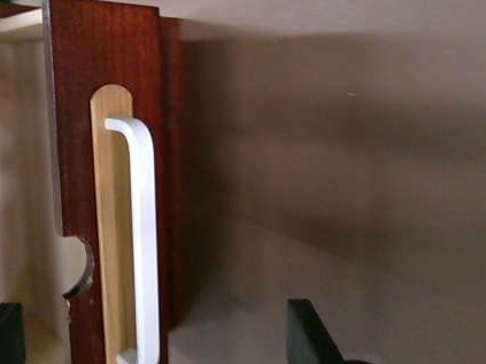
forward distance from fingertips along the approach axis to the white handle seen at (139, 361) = 10.1cm
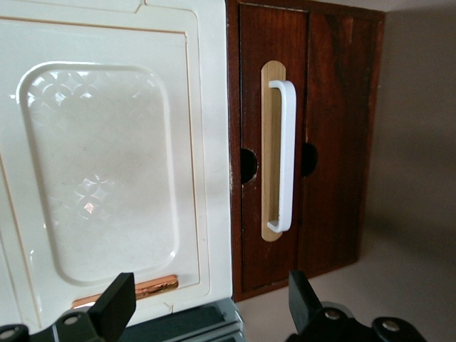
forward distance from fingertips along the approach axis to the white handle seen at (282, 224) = 14.2cm
